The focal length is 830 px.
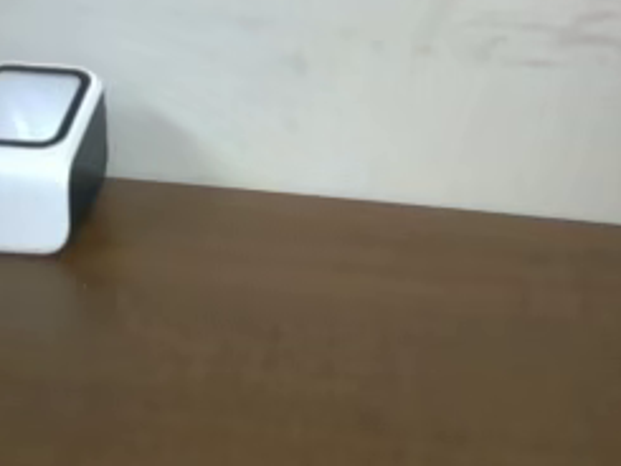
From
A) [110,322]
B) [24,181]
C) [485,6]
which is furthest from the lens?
[485,6]

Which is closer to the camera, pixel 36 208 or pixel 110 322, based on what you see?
pixel 110 322

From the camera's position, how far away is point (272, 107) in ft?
2.020

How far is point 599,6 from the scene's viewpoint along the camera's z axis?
55.2 centimetres

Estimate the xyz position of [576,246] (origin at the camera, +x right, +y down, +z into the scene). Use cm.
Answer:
(19.0, 1.0, 57.6)

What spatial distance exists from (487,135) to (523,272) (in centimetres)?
11.6

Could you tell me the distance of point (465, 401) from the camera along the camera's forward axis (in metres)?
0.408

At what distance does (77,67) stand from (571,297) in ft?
1.278

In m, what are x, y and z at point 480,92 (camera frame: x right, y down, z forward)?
(0.122, -0.099, 0.589)

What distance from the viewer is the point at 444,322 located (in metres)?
0.478

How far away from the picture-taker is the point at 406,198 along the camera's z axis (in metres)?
0.631

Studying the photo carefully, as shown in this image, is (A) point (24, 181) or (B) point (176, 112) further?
(B) point (176, 112)

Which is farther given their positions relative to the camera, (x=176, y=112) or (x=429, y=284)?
(x=176, y=112)

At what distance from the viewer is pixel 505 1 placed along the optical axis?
1.840ft

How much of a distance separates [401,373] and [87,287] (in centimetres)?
19.9

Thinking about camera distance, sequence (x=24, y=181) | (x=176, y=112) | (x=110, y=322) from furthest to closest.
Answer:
(x=176, y=112), (x=24, y=181), (x=110, y=322)

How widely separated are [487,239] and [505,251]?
0.020 metres

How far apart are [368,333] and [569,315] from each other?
12.7cm

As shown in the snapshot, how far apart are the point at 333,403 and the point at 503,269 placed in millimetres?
192

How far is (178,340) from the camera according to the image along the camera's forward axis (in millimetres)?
450

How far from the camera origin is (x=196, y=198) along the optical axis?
2.052ft

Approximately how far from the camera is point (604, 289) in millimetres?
522

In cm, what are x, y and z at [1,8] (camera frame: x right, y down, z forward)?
(-22.1, -16.0, 61.4)
